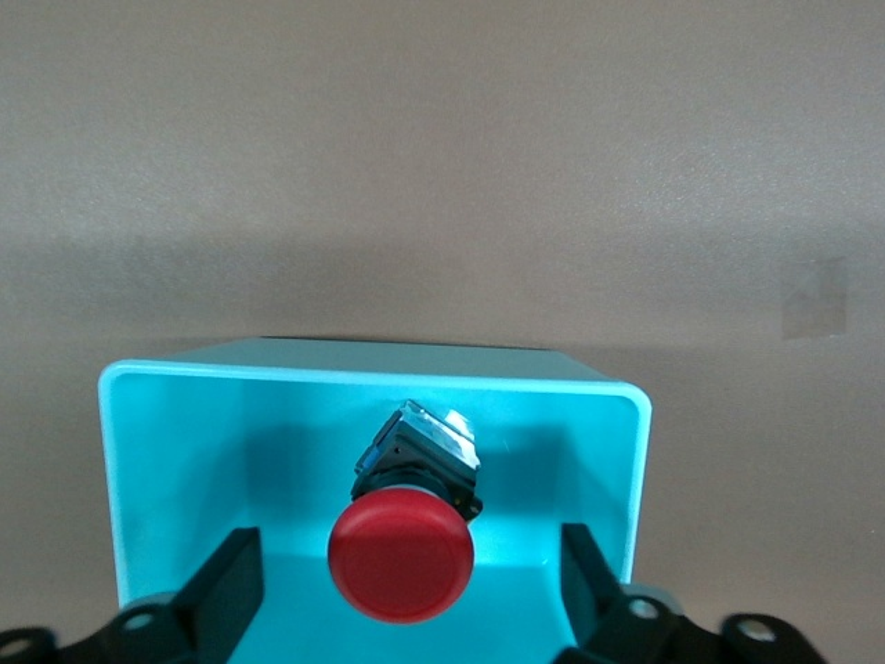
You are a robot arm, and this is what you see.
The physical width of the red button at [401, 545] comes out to 36 mm.
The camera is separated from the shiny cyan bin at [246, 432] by 211 mm.
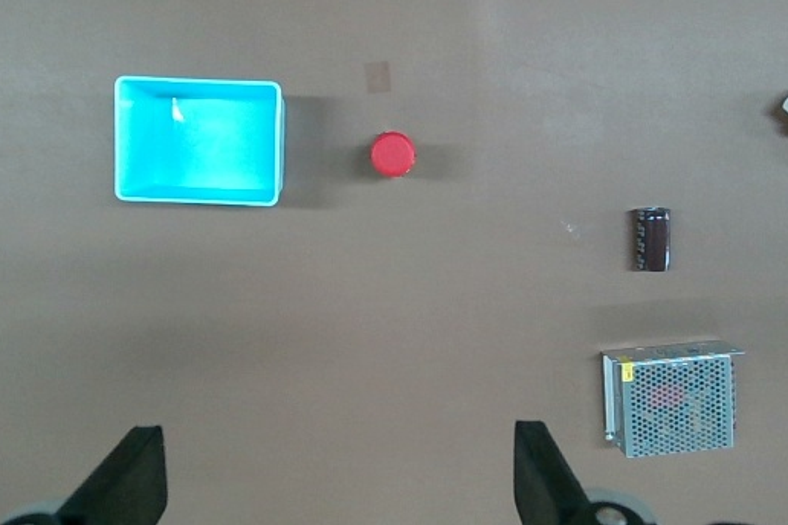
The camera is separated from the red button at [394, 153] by 515 mm.
